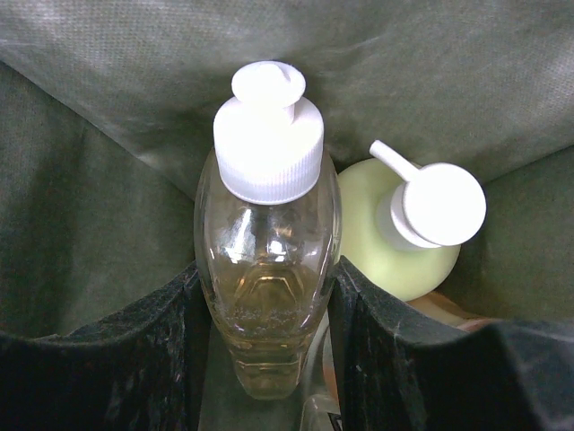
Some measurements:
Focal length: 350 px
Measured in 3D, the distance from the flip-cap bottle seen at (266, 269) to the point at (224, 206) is 0.021 meters.
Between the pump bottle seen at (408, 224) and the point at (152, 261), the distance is 0.149 meters.
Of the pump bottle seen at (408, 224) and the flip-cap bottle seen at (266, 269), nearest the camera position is the flip-cap bottle.
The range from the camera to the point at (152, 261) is 0.207 meters.
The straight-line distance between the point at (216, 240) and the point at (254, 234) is 0.012 meters.
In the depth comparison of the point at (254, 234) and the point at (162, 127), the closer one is the point at (254, 234).
